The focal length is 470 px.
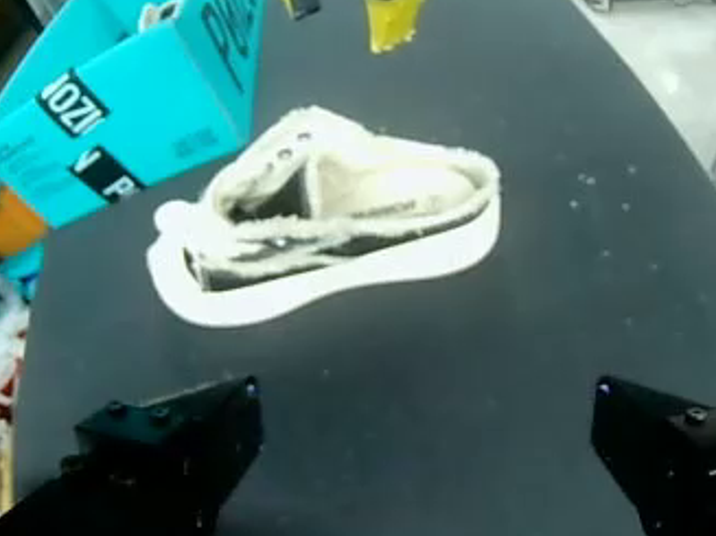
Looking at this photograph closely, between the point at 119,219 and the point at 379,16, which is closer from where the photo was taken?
the point at 379,16

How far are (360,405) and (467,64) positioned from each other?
1.088 ft

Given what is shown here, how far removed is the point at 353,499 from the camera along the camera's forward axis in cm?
26.1

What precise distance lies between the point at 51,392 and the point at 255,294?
0.26m

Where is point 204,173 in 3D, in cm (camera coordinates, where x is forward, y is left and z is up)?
(43.9, 15.5, 9.0)

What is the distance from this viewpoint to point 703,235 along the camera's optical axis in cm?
26.6

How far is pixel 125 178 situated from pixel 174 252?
185 mm

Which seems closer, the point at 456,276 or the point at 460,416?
the point at 460,416

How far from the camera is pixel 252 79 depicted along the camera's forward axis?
48.7 centimetres

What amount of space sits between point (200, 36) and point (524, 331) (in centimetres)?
35.4

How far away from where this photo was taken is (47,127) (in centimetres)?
36.3

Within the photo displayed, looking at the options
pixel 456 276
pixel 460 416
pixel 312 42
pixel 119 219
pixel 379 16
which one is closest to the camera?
pixel 379 16

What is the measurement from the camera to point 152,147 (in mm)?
414

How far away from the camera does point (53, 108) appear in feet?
1.14

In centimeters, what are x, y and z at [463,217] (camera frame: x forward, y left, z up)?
(27.9, -6.5, 3.1)

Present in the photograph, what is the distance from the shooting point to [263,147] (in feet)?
0.97

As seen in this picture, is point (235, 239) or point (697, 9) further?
point (697, 9)

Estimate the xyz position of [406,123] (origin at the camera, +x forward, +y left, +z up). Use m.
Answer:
(0.395, -0.041, 0.128)

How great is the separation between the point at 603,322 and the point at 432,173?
0.503ft

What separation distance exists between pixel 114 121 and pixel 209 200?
6.86 inches

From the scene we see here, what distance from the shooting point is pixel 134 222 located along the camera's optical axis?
1.438 feet

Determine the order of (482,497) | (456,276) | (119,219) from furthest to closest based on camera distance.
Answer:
(119,219) → (456,276) → (482,497)

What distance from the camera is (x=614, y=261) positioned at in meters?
0.28
